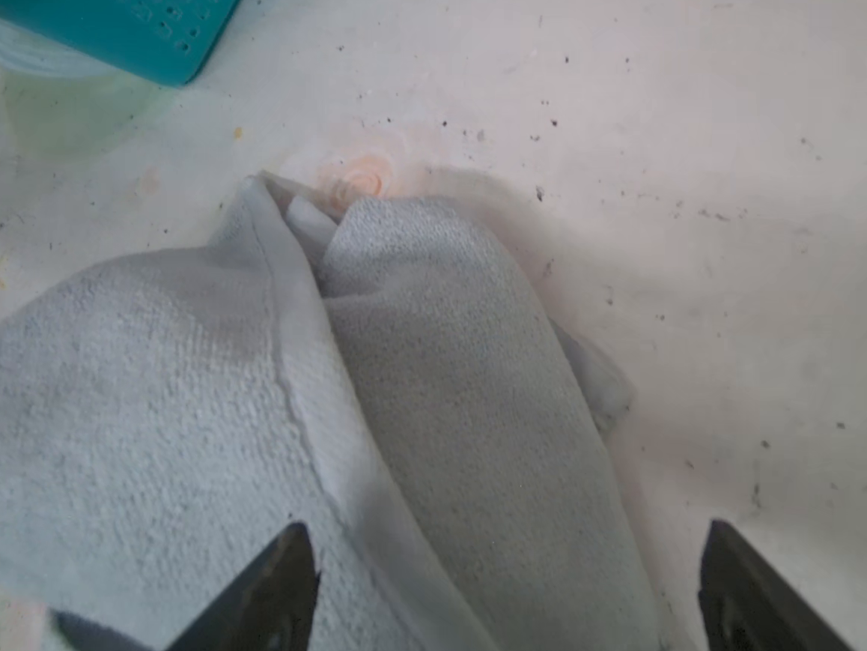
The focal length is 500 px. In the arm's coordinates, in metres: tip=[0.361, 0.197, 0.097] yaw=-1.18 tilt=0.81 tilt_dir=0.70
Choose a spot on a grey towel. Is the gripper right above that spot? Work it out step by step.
Grey towel: pixel (183, 407)
Spot straight below the gripper: (558, 508)
Gap right in the picture ≈ -0.076 m
Gap up in the picture ≈ 0.026 m
Picture right, in the arm's axes = (cos(yaw), sin(yaw)) = (cos(-1.18), sin(-1.18)) = (0.381, -0.925)
Picture up, in the arm's axes = (-sin(yaw), cos(yaw)) = (0.925, 0.381)
Move = gap right × picture right + gap up × picture up = -0.076 × (0.381, -0.925) + 0.026 × (0.925, 0.381) = (-0.005, 0.080) m
Goal = tip + move = (0.361, 0.197) + (-0.005, 0.080) = (0.356, 0.277) m
Length of the move = √((-0.005)² + 0.080²) = 0.080 m
Lined up (within 0.02 m)? 0.080 ≥ 0.02, so no
